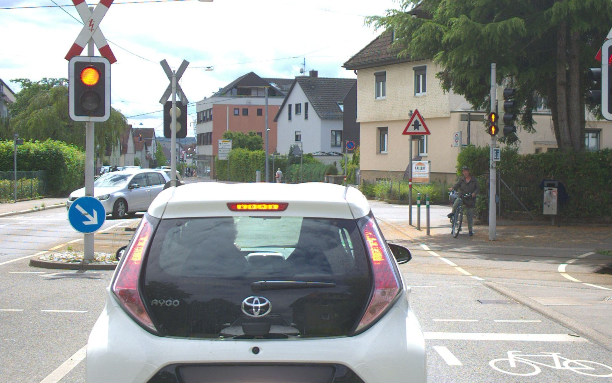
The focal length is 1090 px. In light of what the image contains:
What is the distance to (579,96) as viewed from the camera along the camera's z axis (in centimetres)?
2819

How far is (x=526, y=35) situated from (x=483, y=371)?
1855 cm

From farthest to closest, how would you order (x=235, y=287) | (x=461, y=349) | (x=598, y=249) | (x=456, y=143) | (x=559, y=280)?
(x=456, y=143)
(x=598, y=249)
(x=559, y=280)
(x=461, y=349)
(x=235, y=287)

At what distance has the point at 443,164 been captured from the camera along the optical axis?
51.9 meters

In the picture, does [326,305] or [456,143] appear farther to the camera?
[456,143]

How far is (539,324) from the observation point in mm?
11803

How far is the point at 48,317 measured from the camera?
1143cm

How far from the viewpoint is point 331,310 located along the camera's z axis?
4.98 metres

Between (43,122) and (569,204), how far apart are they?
164 feet

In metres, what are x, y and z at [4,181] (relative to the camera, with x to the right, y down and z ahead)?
(-12.27, -0.23, 44.73)

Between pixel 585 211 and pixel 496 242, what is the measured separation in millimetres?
3983

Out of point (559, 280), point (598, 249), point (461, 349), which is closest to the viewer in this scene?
point (461, 349)

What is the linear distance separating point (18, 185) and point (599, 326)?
1512 inches

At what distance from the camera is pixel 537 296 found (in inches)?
566

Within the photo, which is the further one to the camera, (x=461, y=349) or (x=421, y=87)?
(x=421, y=87)

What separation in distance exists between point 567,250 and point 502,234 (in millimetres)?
1906

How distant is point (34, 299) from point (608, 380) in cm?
722

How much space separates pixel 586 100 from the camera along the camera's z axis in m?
28.1

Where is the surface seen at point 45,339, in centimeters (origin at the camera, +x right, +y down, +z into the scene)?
(-236, 137, 996)

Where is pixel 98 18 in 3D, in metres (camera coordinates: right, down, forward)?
(-3.22, -2.64, 17.15)

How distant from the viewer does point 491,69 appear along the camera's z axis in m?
29.1

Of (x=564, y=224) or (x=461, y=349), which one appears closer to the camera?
(x=461, y=349)

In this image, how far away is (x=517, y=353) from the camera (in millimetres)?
9639
